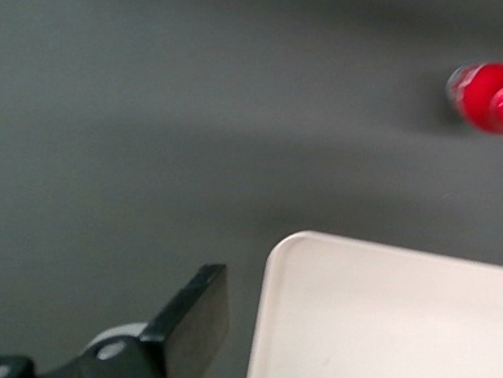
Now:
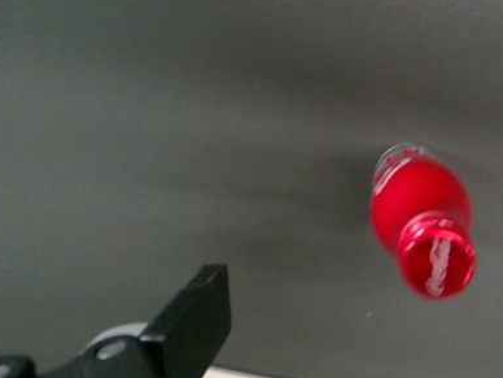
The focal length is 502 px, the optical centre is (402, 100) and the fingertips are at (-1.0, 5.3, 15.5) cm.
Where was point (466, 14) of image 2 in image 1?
out of view
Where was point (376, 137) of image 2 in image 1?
[448, 59]
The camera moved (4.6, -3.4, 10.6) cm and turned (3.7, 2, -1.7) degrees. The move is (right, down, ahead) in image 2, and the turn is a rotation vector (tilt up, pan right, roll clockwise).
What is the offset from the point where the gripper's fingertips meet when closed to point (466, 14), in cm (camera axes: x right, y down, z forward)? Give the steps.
Match in image 1: out of view, so can't triangulate
Depth by eye ≈ 36.3 cm
Right of the camera = (x − centre x) × depth ÷ focal length = (466 − 402) × 36.3 ÷ 502 = 4.6 cm
Down from the camera = (y − centre y) × depth ÷ focal length = (14 − 100) × 36.3 ÷ 502 = -6.2 cm
Offset = (right, down, depth) − fingertips = (4.6, -6.2, 36.3) − (-1.0, 5.3, 15.5) = (5.6, -11.5, 20.8) cm
Between the fingers? no
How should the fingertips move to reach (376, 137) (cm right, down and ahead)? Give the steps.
Match in image 1: (448, 59)
Lens distortion: small
With the camera's turn undone = (448, 59) rotated by (-3.7, -2, 1.7) degrees = (431, 93)
Disparity in x = 431 − 376 = 55 px
Pixels from centre = 431 − 402 = 29 px
Depth = (focal length × move right − pixels from centre × move ahead) ÷ disparity = (502 × 4.6 − 29 × 10.6) ÷ 55 = (2309.2 − 307.4) ÷ 55 = 2001.8 ÷ 55 = 36.4 cm
Right of the camera = (x − centre x) × depth ÷ focal length = (376 − 402) × 36.4 ÷ 502 = -1.9 cm
Down from the camera = (y − centre y) × depth ÷ focal length = (137 − 100) × 36.4 ÷ 502 = 2.7 cm
Offset = (right, down, depth) − fingertips = (-1.9, 2.7, 36.4) − (-1.0, 5.3, 15.5) = (-0.9, -2.6, 20.9) cm
Between the fingers? no
